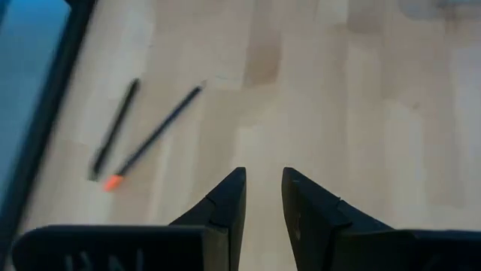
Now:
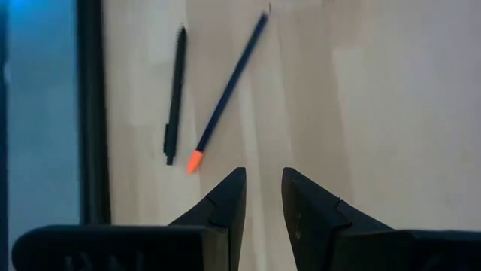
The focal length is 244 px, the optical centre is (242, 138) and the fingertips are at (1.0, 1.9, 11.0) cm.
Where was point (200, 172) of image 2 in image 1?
[116, 191]
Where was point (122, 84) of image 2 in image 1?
[75, 108]
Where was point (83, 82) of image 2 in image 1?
[41, 99]
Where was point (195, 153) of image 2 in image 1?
[115, 175]
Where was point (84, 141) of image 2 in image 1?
[24, 146]
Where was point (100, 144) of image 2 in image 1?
[38, 151]
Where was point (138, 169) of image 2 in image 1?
[64, 178]
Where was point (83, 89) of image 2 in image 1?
[40, 104]
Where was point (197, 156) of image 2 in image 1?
[117, 177]
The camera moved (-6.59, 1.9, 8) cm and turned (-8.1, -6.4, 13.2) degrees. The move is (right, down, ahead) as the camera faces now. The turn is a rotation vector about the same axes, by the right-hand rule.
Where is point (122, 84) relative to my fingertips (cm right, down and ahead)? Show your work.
Match in image 1: (75, 108)
Lens distortion: small
Corrected for the turn = (75, 108) rotated by (8.1, 6.4, -13.2) degrees = (104, 110)
Shift in y = 110 − 84 = 26 px
Pixels from centre = 110 − 138 = -28 px
Depth = (focal length × move down − pixels from centre × move ahead) ÷ shift = (244 × 1.9 − (-28) × 8) ÷ 26 = (463.6 − (-224)) ÷ 26 = 687.6 ÷ 26 = 26.4 cm
Right of the camera ≈ -13.2 cm
Down from the camera ≈ -5.8 cm
Offset = (right, down, depth) − fingertips = (-13.2, -5.8, 26.4) − (1.0, 1.9, 11.0) = (-14.2, -7.7, 15.4) cm
Between the fingers? no
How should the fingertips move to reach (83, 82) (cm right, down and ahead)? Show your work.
Match in image 1: (41, 99)
Lens distortion: small
Corrected for the turn = (41, 99) rotated by (8.1, 6.4, -13.2) degrees = (73, 109)
Shift in y = 109 − 82 = 27 px
Pixels from centre = 109 − 138 = -29 px
Depth = (focal length × move down − pixels from centre × move ahead) ÷ shift = (244 × 1.9 − (-29) × 8) ÷ 27 = (463.6 − (-232)) ÷ 27 = 695.6 ÷ 27 = 25.8 cm
Right of the camera ≈ -17.1 cm
Down from the camera ≈ -5.9 cm
Offset = (right, down, depth) − fingertips = (-17.1, -5.9, 25.8) − (1.0, 1.9, 11.0) = (-18.1, -7.8, 14.8) cm
Between the fingers? no
